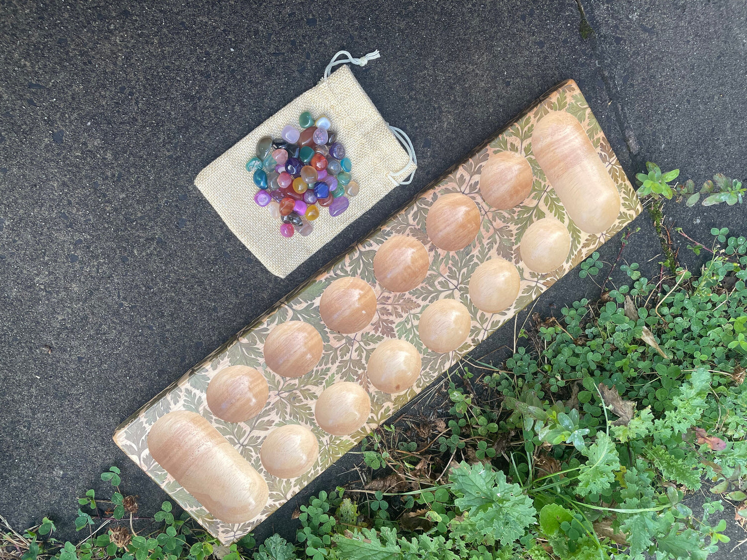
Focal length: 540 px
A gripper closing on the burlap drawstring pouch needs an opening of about 0.103 m.
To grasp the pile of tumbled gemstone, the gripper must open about 0.087 m.
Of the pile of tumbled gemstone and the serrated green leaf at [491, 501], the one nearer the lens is the serrated green leaf.
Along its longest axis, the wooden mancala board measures 0.428 m.
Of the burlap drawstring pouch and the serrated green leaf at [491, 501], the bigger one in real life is the burlap drawstring pouch.
